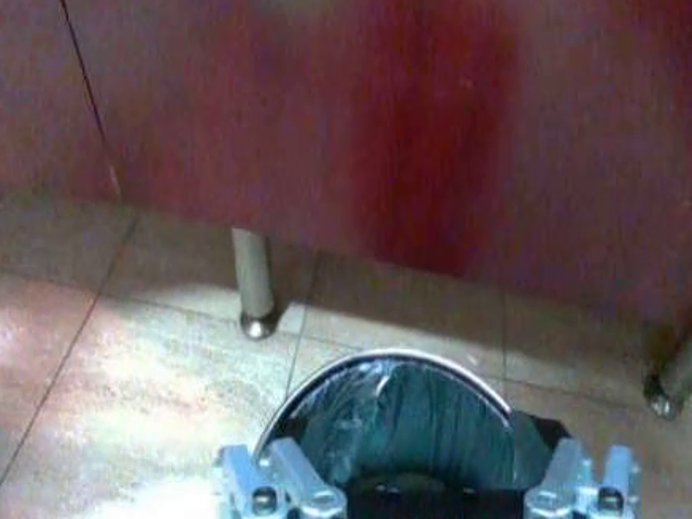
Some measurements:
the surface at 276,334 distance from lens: 76.2 centimeters
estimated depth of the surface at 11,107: 55.6 centimeters
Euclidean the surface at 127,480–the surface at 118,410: 7.8 centimeters
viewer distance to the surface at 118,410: 69.0 centimeters
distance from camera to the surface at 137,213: 87.9 centimeters
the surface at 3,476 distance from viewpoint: 63.9 centimeters
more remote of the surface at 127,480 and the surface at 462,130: the surface at 127,480
